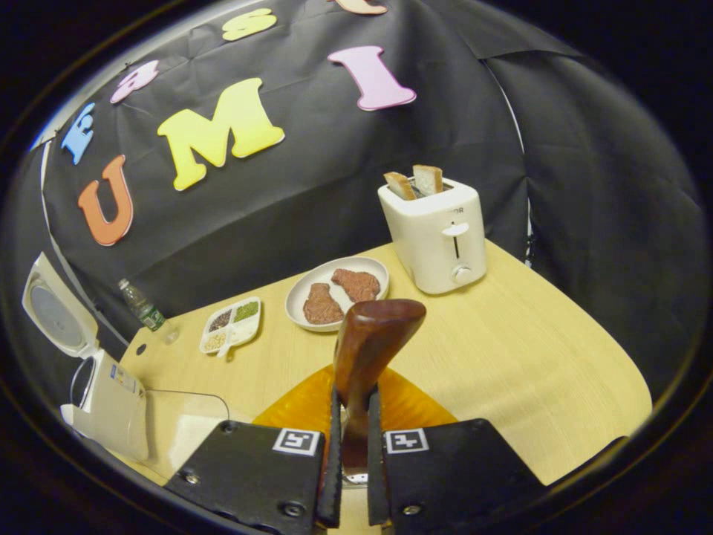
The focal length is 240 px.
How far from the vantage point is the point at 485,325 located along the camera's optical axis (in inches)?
11.25

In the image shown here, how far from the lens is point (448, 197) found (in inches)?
12.00

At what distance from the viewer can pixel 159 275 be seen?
0.59 meters

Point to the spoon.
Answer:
(369,345)

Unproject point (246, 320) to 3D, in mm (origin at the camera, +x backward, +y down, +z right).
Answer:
(-452, 125, -229)

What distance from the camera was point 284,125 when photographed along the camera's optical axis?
519 mm

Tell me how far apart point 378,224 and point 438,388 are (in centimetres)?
54.6

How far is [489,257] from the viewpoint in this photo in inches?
16.08

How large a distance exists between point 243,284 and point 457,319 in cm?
61.3

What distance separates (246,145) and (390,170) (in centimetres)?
41.2

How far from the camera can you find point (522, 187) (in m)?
0.71

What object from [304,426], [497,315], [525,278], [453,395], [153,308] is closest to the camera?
[304,426]

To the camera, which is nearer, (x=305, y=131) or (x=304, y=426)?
(x=304, y=426)

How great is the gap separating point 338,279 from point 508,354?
348mm

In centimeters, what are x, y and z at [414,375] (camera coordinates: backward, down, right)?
(-25.8, 14.9, 7.2)

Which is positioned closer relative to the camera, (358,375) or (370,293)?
(358,375)

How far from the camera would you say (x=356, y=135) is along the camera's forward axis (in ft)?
1.84

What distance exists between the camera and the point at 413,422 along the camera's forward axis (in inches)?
3.05
